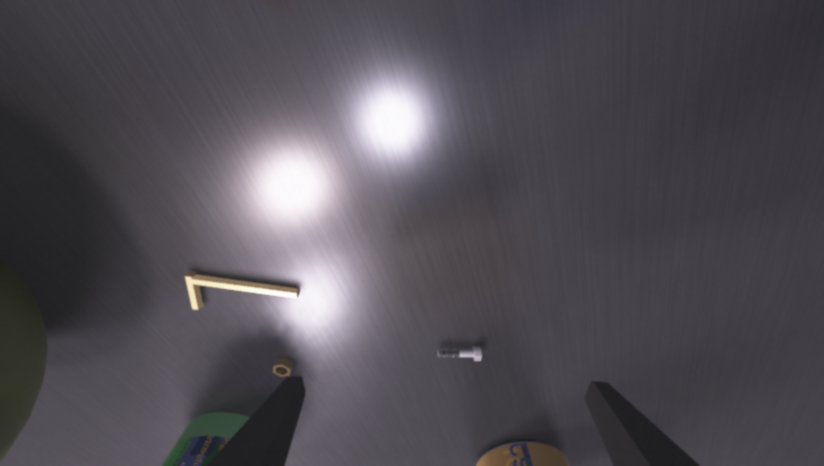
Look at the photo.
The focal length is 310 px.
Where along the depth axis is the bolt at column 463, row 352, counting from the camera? Around 170 mm.
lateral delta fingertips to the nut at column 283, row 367 88 mm left, roughly.
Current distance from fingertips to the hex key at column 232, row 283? It's 113 mm.
